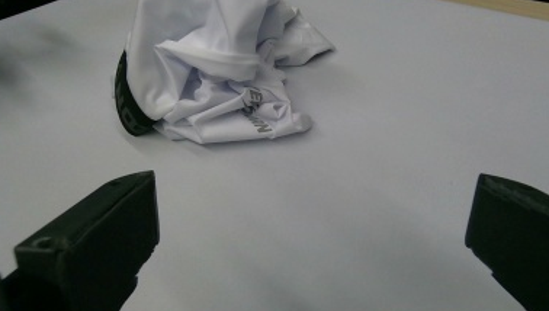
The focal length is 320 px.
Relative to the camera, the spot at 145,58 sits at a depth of 23 centimeters.
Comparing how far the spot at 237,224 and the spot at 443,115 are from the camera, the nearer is the spot at 237,224.
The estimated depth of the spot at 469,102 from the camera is 24 centimeters.
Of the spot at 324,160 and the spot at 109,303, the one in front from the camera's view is the spot at 109,303.
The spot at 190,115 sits 23 centimeters from the camera.
